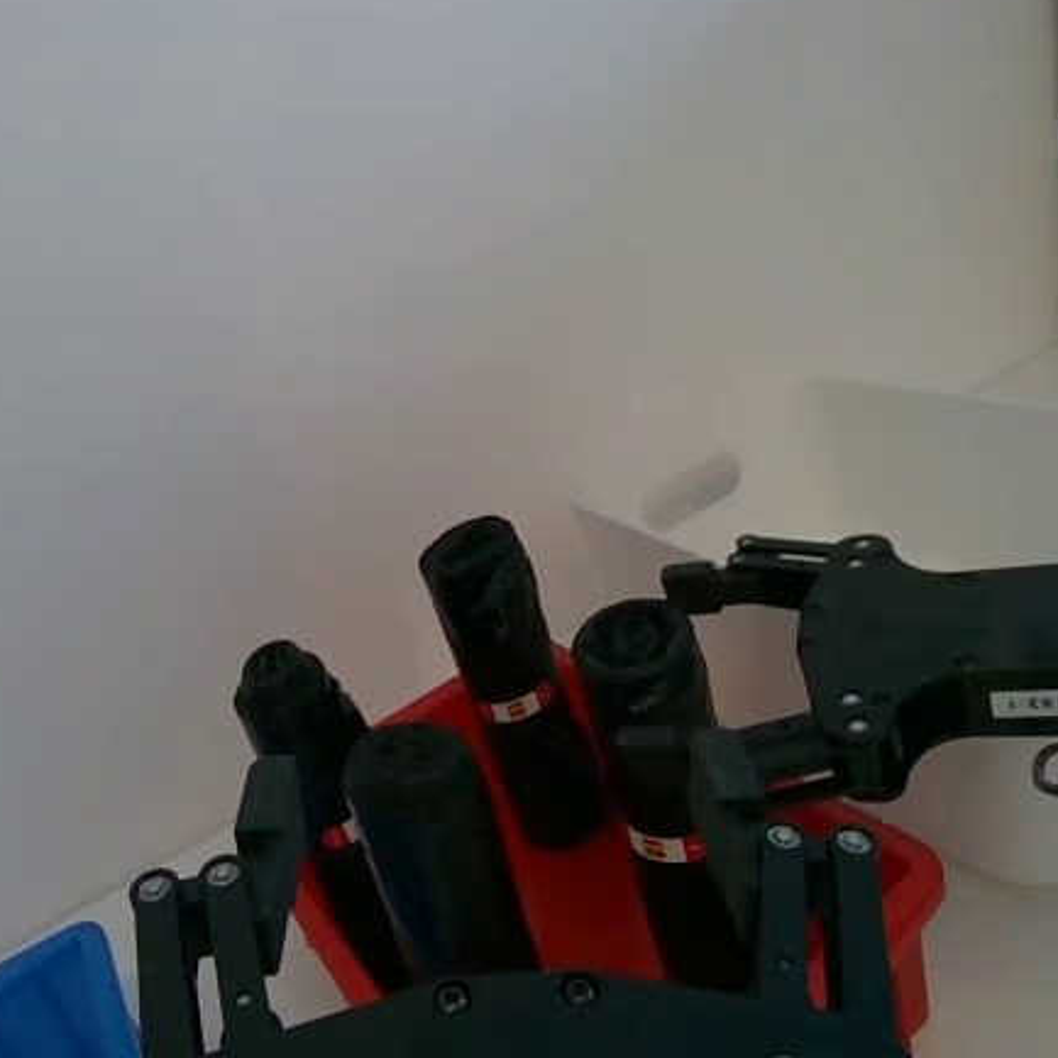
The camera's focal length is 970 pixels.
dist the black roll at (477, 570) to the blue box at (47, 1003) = 24cm
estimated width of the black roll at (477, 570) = 4cm
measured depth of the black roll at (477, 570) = 39cm
